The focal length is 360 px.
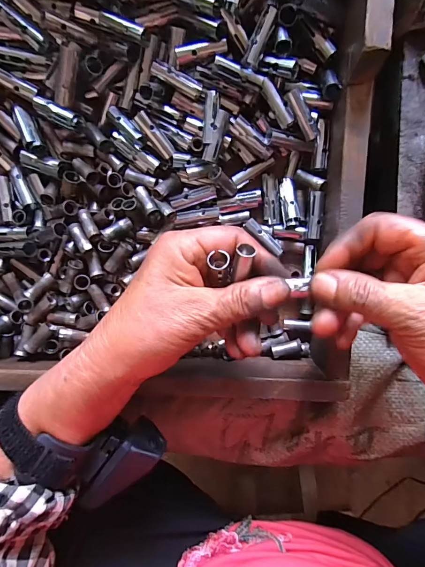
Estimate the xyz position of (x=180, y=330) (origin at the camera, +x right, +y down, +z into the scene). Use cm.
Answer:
(-1.7, 2.6, 20.3)

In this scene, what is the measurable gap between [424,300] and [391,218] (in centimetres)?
5.1

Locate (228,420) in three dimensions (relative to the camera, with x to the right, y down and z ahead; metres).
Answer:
(0.014, 0.122, 0.325)

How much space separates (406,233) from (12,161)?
0.29m

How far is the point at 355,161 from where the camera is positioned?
24.7 centimetres

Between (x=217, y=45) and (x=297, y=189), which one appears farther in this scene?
(x=297, y=189)

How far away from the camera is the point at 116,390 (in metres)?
0.22

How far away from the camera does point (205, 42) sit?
0.835 feet

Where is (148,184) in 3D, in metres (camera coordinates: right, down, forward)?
(-0.050, -0.077, 0.286)

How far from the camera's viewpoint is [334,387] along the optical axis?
0.861 ft

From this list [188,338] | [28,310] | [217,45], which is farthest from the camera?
[28,310]

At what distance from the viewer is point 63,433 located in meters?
0.22

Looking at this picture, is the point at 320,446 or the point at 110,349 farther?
the point at 320,446

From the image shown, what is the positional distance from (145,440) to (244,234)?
0.514ft

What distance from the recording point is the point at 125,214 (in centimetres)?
28.9

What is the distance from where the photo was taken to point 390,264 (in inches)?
8.66

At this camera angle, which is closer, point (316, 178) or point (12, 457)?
point (12, 457)

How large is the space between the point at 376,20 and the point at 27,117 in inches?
9.87

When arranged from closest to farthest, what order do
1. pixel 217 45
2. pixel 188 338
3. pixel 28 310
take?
pixel 188 338
pixel 217 45
pixel 28 310

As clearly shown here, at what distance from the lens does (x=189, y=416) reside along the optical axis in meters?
0.34

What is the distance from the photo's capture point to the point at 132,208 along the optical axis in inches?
11.20

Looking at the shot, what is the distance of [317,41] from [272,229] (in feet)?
0.45

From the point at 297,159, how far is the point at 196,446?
0.27 meters
